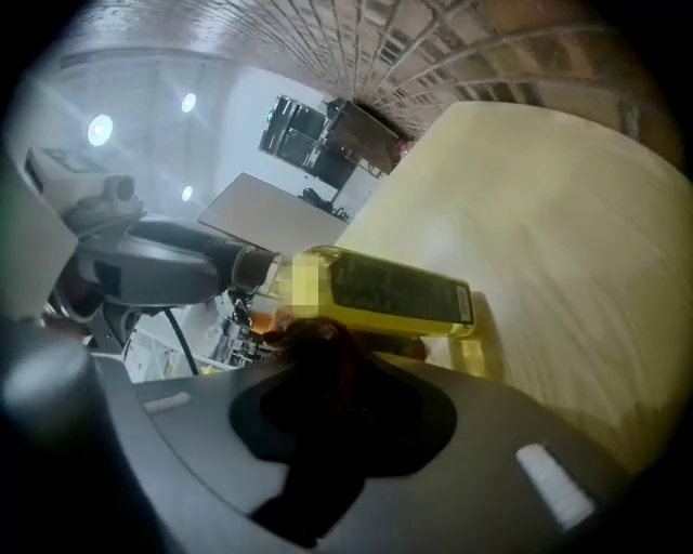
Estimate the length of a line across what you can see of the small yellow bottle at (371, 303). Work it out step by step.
Actual size ~ 5.0 cm
Edge pixels: (366, 330), (381, 259)
Apparent size = sqrt((381 - 366)**2 + (330 - 259)**2) = 73 px
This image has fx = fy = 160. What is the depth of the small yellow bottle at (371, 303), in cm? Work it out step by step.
Depth = focal length * actual size / apparent size = 160 * 5.0 / 73 = 11.0 cm
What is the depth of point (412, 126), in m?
0.873
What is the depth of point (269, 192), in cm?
174.6
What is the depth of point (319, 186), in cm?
466.9
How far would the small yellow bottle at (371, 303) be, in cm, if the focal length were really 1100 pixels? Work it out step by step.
Depth = focal length * actual size / apparent size = 1100 * 5.0 / 73 = 75.3 cm
